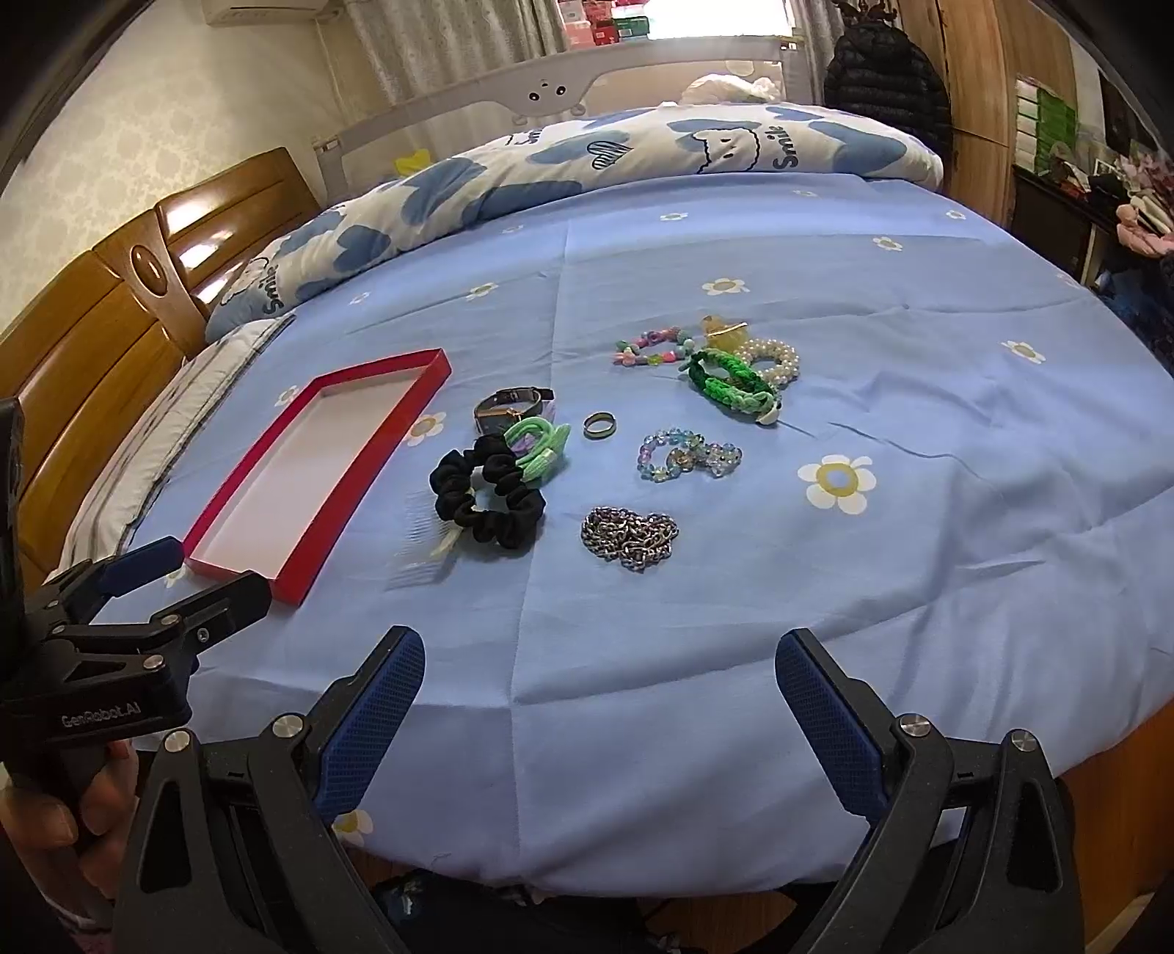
Does the black scrunchie fit in 0.08 m of space side to side?
1. Yes 2. No
Answer: 1
What's the camera's distance to the blue sheet at column 601, row 733?
1. 0.175 m 2. 0.036 m 3. 0.080 m 4. 0.016 m
Answer: 1
Give me the range from the camera to the red-rimmed box.
1. 0.339 m 2. 0.181 m 3. 0.051 m 4. 0.096 m
Answer: 1
